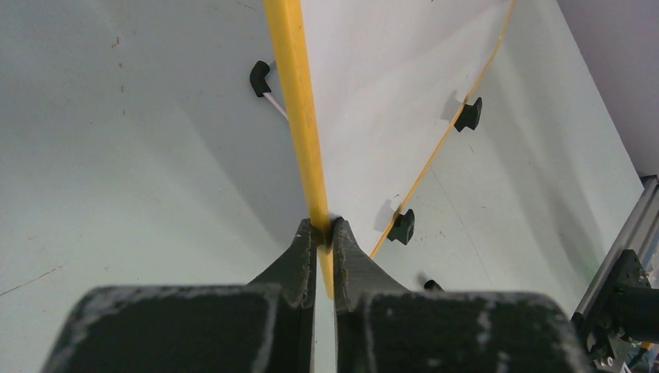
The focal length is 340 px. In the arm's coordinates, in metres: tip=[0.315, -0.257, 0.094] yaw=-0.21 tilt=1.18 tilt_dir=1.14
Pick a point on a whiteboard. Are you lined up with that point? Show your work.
Whiteboard: pixel (399, 54)
Spot straight below the gripper: (266, 245)
Error right in the image: about 0.016 m
Error up in the image: about 0.073 m
Image right, in the arm's axes = (cos(yaw), sin(yaw)) = (cos(-0.21), sin(-0.21)) = (0.978, -0.208)
Image up, in the arm's axes = (-sin(yaw), cos(yaw)) = (0.208, 0.978)
Move = error right * image right + error up * image up = 0.016 * (0.978, -0.208) + 0.073 * (0.208, 0.978) = (0.031, 0.068) m
Target = tip + move = (0.315, -0.257) + (0.031, 0.068) = (0.346, -0.189) m
Distance to move = sqrt(0.031^2 + 0.068^2) = 0.075 m
Lined up (within 0.02 m)? 0.075 >= 0.02, so no
